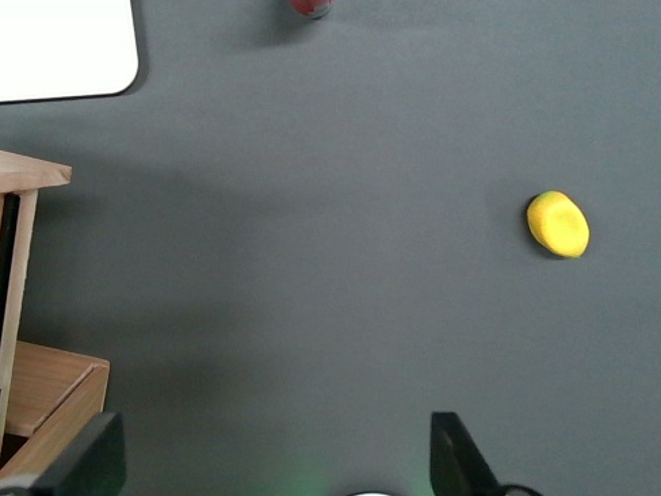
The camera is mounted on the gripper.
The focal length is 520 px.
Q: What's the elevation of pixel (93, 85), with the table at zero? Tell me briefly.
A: Its height is 0mm.
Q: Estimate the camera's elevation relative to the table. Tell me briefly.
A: The camera is at 616mm.
